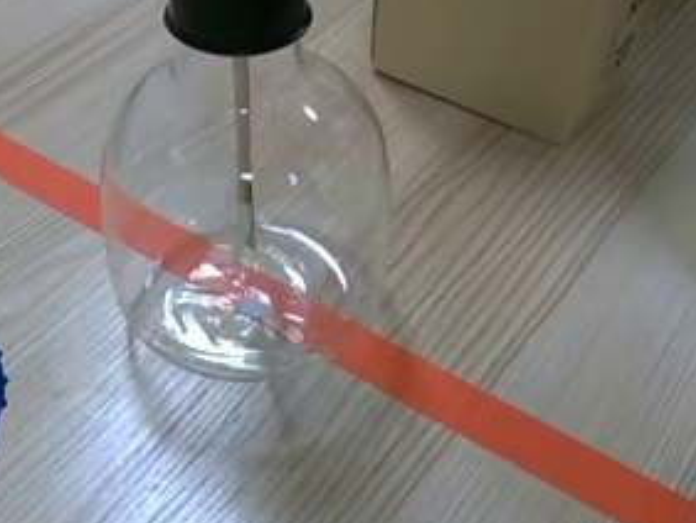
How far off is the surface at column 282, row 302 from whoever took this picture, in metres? 0.300
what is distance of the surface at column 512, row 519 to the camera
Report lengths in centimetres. 29.1
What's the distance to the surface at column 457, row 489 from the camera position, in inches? 11.7
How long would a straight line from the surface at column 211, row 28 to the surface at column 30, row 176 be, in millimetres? 171
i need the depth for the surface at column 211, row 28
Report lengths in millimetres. 253
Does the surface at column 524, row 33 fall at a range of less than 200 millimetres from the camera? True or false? False
